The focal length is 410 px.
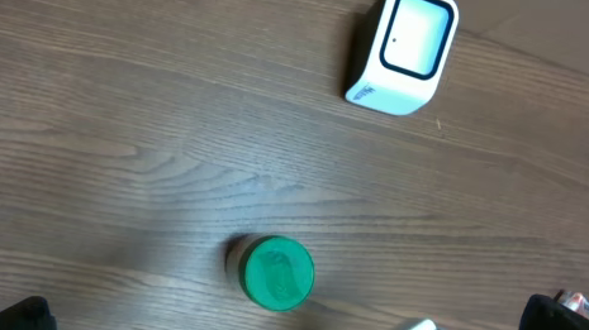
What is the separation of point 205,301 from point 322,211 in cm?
16.4

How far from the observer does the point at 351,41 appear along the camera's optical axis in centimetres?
52.4

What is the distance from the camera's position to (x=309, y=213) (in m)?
0.474

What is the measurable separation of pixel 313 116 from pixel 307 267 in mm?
191

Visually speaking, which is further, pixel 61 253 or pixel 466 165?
pixel 466 165

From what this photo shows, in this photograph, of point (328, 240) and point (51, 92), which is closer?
point (51, 92)

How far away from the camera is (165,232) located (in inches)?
16.33

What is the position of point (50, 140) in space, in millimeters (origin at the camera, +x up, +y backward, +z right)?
(24, -388, -243)

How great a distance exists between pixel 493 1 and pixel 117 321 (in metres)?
0.559

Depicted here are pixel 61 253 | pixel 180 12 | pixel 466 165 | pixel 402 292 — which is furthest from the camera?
pixel 466 165

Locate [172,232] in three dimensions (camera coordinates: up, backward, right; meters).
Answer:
(-0.070, -0.418, -0.127)

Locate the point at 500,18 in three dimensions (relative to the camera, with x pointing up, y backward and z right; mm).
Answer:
(187, -552, 262)

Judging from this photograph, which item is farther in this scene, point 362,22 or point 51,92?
point 362,22

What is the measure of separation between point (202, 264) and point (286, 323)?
0.114 meters

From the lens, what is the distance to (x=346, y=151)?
0.501 metres

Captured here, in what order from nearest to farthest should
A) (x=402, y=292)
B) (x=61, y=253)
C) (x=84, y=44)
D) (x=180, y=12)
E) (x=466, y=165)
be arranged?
(x=61, y=253)
(x=84, y=44)
(x=180, y=12)
(x=402, y=292)
(x=466, y=165)

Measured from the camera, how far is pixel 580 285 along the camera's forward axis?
1.969 feet

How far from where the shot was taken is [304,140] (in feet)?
1.586

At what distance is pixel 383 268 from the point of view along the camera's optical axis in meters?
0.497

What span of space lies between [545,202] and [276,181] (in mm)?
392

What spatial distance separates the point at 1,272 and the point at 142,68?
0.243m

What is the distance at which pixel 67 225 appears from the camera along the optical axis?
383 millimetres

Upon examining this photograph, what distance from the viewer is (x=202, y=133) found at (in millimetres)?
443
